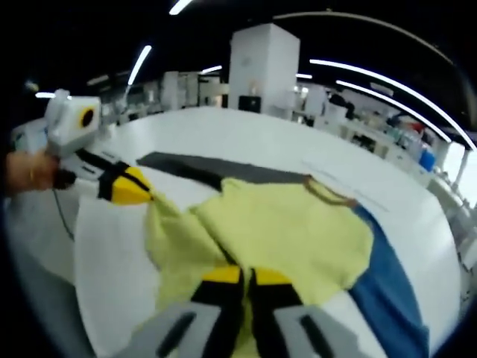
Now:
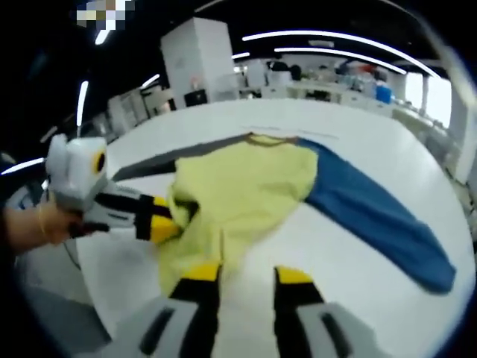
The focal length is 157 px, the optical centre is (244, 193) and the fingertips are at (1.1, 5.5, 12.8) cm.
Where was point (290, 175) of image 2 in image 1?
[344, 257]
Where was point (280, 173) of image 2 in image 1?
[335, 249]
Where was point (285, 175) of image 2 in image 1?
[340, 255]
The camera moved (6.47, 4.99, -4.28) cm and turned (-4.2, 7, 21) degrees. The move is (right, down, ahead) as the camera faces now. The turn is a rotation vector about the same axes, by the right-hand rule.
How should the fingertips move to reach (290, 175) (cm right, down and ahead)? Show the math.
Match in image 1: (344, 257)
Lens distortion: too large to triangulate
Estimated depth ≈ 23.7 cm
Right of the camera ≈ 7.2 cm
Down from the camera ≈ -2.8 cm
From the fingertips = (right, down, depth) - fingertips = (7.2, -2.8, 23.7) - (1.1, 5.5, 12.8) = (6.1, -8.3, 10.9) cm
If I closed now, would that point be between the fingertips? no
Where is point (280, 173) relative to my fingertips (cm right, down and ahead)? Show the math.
Match in image 1: (335, 249)
Lens distortion: too large to triangulate
Estimated depth ≈ 24.8 cm
Right of the camera ≈ 5.8 cm
Down from the camera ≈ -3.3 cm
From the fingertips = (right, down, depth) - fingertips = (5.8, -3.3, 24.8) - (1.1, 5.5, 12.8) = (4.7, -8.8, 12.0) cm
If I closed now, would that point be between the fingertips? no
